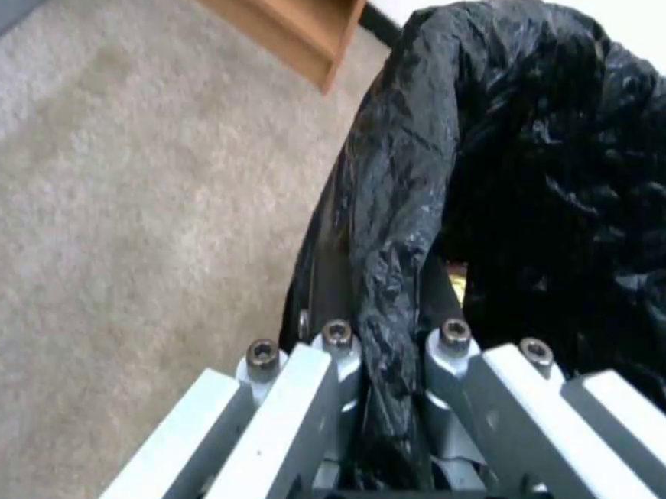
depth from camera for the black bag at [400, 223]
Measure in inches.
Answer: about 4.0 inches
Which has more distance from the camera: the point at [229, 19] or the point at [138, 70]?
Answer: the point at [229, 19]
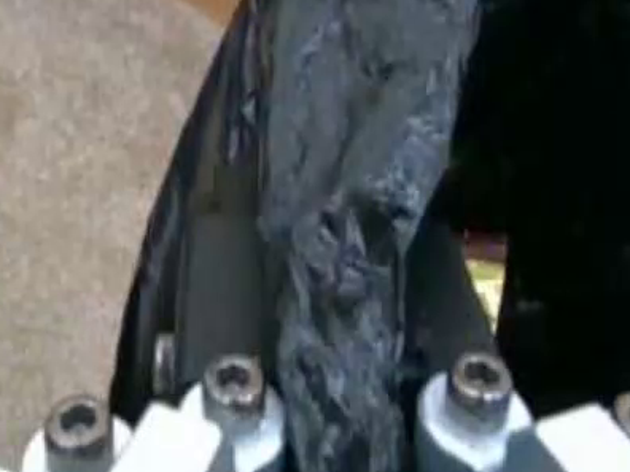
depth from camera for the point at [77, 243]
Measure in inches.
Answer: about 22.1 inches
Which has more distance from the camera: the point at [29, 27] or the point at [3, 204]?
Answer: the point at [29, 27]
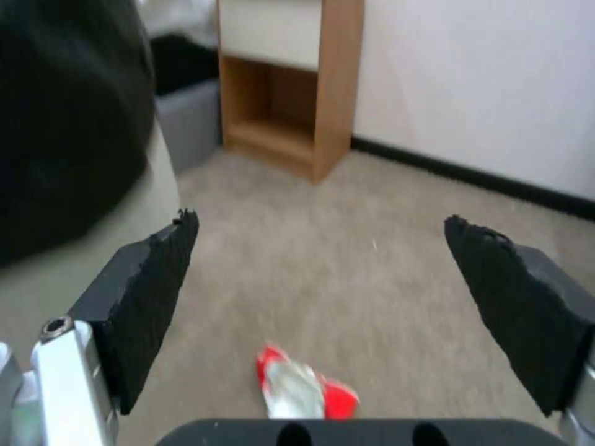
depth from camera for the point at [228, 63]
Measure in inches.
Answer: about 41.7 inches
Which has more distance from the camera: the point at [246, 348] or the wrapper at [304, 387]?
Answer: the point at [246, 348]
